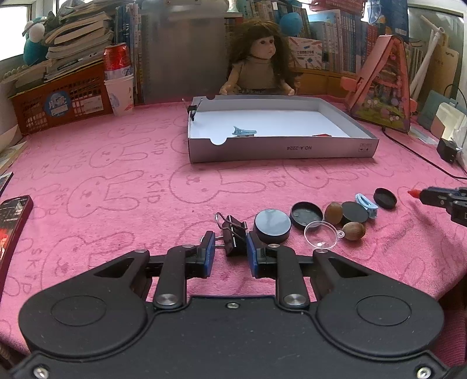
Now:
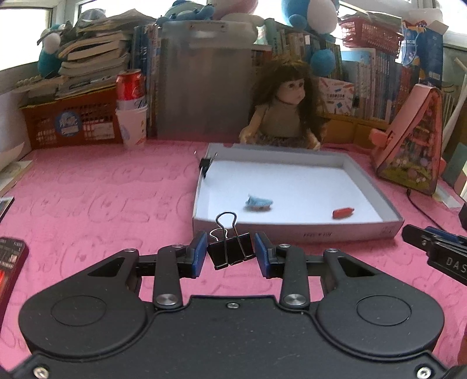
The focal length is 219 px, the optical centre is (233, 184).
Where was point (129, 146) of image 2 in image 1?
[119, 112]
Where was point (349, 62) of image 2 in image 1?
[316, 23]
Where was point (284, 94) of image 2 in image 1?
[257, 51]
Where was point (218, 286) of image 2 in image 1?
[218, 191]
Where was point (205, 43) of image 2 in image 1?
[182, 15]
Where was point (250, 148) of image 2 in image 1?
[231, 97]
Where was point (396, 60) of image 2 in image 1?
[362, 19]
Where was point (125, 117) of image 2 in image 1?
[114, 85]
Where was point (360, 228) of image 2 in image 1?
[338, 142]
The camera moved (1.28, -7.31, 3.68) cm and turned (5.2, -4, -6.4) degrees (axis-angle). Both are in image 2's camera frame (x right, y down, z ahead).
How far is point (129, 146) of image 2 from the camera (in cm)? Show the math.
Same point in image 1: (119, 112)
Lens distortion: too large to triangulate
Depth ≈ 46.3 cm
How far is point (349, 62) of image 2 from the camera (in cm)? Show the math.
Same point in image 1: (316, 23)
Lens distortion: too large to triangulate
Depth ≈ 49.4 cm
